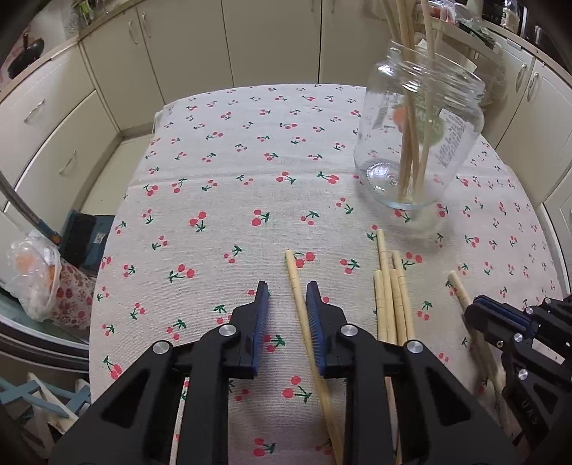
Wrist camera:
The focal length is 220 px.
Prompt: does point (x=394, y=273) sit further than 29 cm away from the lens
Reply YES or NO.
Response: NO

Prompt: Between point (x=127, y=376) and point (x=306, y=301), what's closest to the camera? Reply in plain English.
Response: Point (x=127, y=376) is nearer the lens.

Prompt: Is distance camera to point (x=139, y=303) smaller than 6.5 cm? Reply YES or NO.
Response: NO

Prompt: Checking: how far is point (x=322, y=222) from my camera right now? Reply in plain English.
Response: About 15.7 cm from the camera.

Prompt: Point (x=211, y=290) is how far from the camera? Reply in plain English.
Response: About 13.0 cm from the camera.

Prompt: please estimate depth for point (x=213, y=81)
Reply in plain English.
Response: I'd estimate 77.6 cm.

